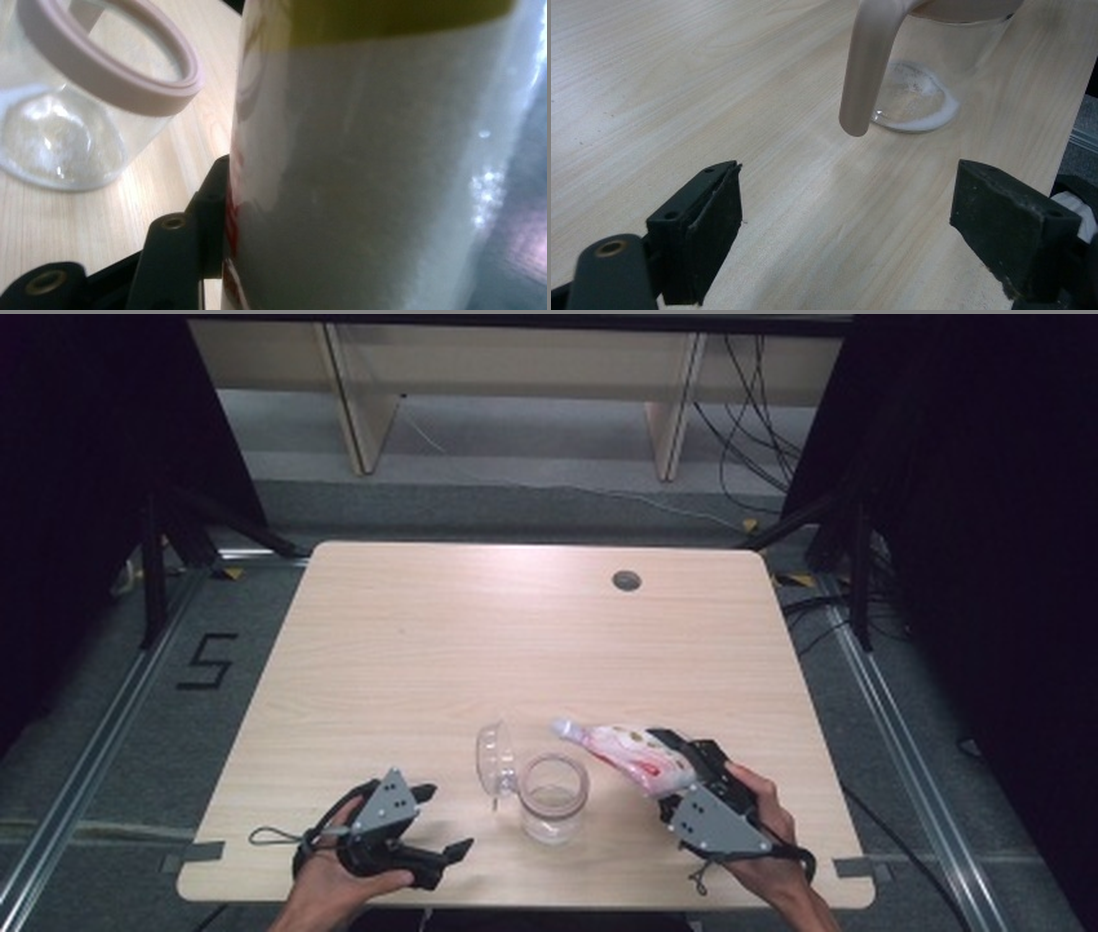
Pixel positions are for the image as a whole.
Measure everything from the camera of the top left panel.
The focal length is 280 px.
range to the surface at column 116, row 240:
0.164 metres
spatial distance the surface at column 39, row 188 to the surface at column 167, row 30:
0.111 metres
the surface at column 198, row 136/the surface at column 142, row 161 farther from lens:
The surface at column 198, row 136
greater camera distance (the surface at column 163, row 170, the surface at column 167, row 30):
The surface at column 163, row 170
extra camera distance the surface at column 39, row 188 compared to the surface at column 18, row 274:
0.025 metres
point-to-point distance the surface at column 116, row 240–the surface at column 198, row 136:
0.136 metres
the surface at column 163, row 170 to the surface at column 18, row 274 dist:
0.107 metres
